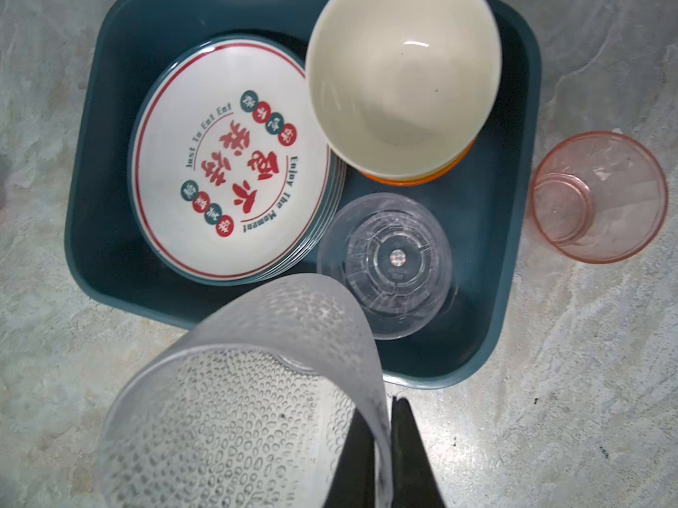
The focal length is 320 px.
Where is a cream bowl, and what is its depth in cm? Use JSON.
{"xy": [405, 47], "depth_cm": 22.4}
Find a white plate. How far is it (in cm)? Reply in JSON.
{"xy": [224, 213], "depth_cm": 28.8}
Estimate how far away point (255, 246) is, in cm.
27.5
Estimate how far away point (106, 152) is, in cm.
28.1
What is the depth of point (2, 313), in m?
0.370
